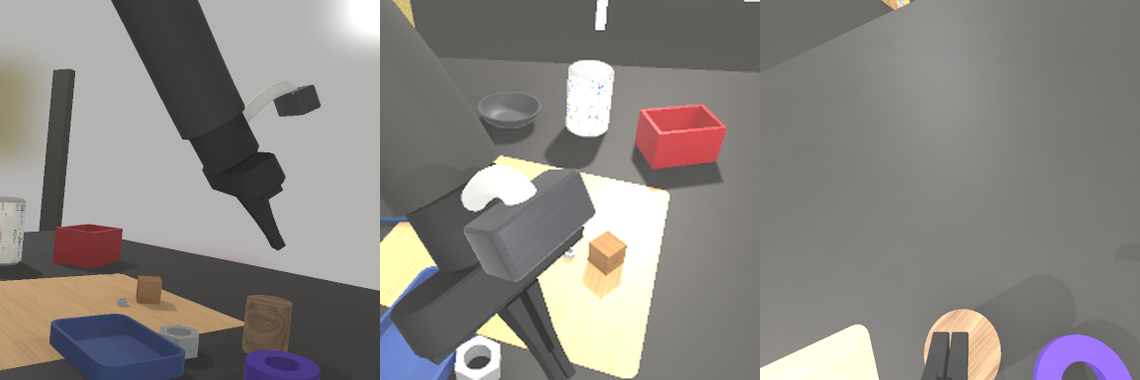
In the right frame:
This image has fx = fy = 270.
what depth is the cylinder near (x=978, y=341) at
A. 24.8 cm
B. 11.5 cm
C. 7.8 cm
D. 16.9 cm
D.
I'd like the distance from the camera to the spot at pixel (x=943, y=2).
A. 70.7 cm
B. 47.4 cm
B.
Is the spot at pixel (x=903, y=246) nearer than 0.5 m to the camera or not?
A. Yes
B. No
A.
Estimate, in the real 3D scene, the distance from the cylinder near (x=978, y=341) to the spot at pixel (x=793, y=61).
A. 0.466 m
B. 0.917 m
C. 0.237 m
A.
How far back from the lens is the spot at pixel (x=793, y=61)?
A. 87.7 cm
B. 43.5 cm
B.
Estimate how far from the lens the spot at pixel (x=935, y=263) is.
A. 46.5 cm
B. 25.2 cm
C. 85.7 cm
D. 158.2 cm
B.
